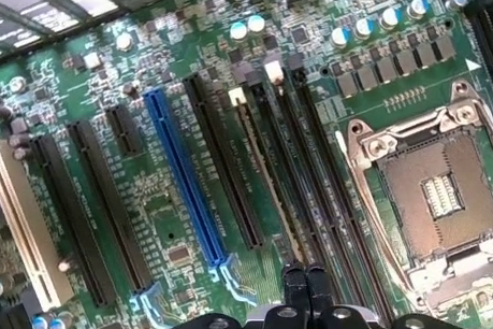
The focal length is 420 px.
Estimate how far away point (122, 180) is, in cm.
21.3
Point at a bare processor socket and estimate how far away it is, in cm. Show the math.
Position in the image: (443, 195)
Endpoints: (416, 115), (478, 279)
Span in pixels = √((478 − 416)² + (279 − 115)²) = 175 px
Actual span ≈ 8.4 cm
Depth = focal length × actual span ÷ span in pixels = 420 × 8.4 ÷ 175 = 20.2 cm
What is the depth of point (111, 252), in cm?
21.3
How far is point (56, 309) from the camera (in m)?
0.21
